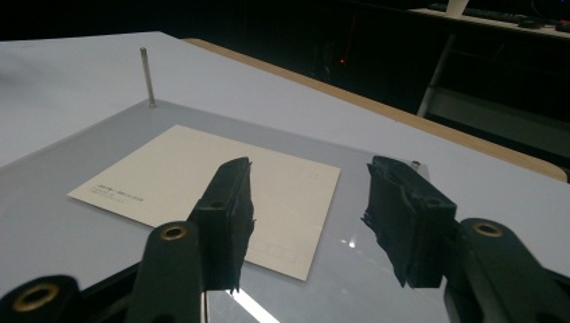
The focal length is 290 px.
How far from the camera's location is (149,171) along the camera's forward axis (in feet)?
0.817

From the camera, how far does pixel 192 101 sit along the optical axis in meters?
0.384

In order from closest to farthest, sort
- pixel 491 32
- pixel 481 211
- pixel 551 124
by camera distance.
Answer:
pixel 481 211 → pixel 491 32 → pixel 551 124

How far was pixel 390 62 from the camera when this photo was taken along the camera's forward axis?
1.758 meters

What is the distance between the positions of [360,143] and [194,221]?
29.3 centimetres

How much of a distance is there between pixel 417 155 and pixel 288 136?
14.8cm

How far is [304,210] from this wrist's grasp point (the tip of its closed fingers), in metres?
0.124

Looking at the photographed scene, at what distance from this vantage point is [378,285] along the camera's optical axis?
0.601 ft

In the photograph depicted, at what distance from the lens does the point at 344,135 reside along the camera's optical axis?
354 mm

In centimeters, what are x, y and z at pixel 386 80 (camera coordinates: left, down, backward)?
(-63.2, -50.3, -180.8)

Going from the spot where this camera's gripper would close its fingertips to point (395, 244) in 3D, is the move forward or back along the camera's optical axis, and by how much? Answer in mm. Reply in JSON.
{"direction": "back", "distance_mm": 31}

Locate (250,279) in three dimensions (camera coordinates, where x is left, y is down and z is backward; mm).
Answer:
(20, 71, -176)

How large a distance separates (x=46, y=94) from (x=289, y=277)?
0.371m

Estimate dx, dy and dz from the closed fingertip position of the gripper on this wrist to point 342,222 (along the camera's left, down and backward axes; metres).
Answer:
(-0.036, 0.041, -0.114)

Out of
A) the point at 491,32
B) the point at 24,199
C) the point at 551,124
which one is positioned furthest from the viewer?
the point at 551,124

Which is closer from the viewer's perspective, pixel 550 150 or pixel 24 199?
pixel 24 199

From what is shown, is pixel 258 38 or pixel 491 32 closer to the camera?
pixel 491 32

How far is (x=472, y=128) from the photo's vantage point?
5.216 feet

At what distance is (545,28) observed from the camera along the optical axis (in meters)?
1.053

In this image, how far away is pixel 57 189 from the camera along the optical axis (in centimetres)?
21.9

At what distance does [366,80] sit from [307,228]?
74.01 inches

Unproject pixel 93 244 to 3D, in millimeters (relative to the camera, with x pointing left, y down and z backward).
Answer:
(121, 53, -184)

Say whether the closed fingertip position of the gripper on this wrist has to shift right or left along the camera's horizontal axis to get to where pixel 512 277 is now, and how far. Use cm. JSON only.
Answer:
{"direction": "right", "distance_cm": 3.2}

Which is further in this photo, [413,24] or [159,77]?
[413,24]

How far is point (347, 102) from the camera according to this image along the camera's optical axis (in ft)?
1.460

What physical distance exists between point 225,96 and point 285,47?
1.475 meters

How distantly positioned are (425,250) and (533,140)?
182.0 cm
